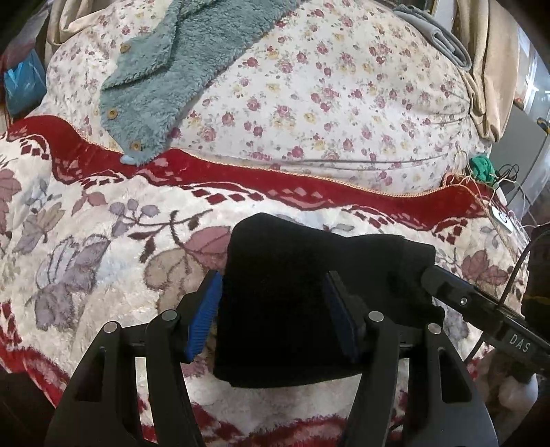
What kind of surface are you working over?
A soft surface covered with a red-and-cream floral blanket.
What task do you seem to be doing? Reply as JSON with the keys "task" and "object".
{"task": "handling or folding a piece of cloth", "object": "black cloth item"}
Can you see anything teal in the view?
Yes, a fuzzy teal cloth.
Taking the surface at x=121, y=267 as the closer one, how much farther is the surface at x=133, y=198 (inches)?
The surface at x=133, y=198 is farther by 2.9 in.
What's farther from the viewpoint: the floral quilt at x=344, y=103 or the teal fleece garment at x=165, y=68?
The floral quilt.
